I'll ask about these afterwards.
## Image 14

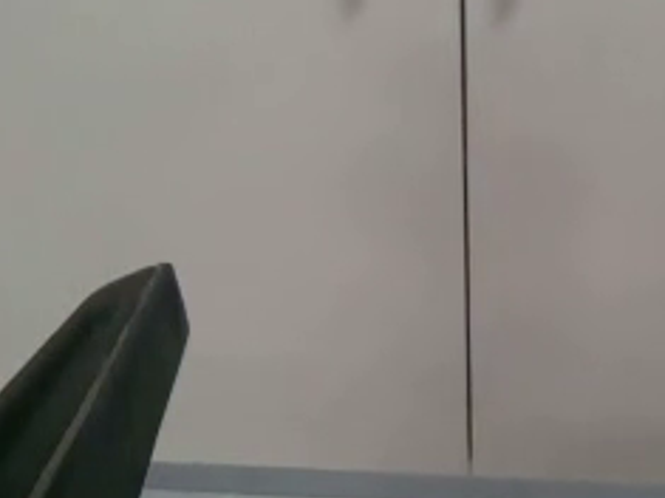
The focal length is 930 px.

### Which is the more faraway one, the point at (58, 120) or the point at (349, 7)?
The point at (58, 120)

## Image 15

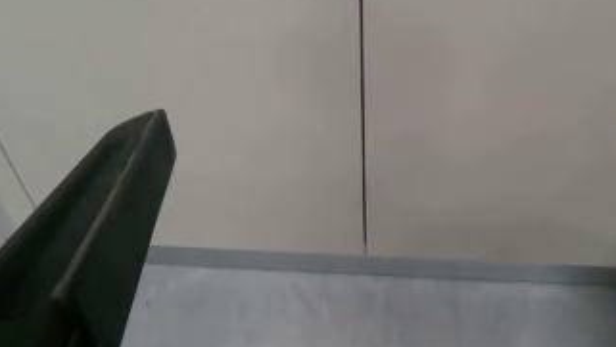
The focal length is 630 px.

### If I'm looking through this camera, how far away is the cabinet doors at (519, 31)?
About 51.8 centimetres

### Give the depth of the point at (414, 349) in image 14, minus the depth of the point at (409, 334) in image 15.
-13.4 centimetres

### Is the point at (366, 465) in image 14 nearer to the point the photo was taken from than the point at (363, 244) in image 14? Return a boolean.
False

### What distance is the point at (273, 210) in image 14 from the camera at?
About 60.3 centimetres

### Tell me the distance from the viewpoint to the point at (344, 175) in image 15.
About 66.7 centimetres

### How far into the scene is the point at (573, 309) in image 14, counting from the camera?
About 61.2 centimetres

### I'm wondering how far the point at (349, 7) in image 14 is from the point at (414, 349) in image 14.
About 25.7 centimetres

